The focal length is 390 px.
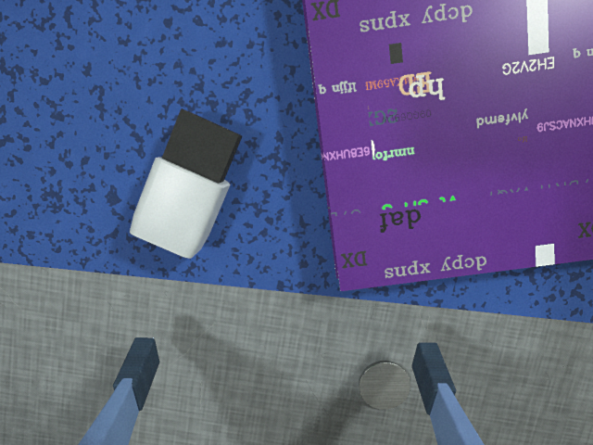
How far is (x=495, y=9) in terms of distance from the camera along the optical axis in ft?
0.381

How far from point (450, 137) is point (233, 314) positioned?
3.90 inches

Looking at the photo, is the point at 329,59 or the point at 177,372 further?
the point at 177,372

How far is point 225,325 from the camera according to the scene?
15.0 cm

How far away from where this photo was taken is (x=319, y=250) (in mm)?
144

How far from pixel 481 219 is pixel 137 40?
0.426 ft

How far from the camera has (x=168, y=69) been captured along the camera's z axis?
0.134 m

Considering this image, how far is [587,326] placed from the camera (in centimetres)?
14.9

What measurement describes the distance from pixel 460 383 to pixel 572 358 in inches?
1.72

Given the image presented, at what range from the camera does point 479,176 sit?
124mm

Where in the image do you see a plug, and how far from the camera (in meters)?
(186,185), 0.122 meters

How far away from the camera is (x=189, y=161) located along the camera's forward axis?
0.404ft

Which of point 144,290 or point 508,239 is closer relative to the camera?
point 508,239

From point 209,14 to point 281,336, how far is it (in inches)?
4.65

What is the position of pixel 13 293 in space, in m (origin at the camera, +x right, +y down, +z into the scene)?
(-0.108, 0.027, 0.148)

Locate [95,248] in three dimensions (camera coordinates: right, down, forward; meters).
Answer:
(-0.075, 0.010, 0.145)

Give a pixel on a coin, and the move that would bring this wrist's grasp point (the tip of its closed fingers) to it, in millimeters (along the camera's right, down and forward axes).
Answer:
[384, 385], offset (37, 18, 17)

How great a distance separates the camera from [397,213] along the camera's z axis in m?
0.126

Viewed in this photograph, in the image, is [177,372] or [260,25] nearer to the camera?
[260,25]
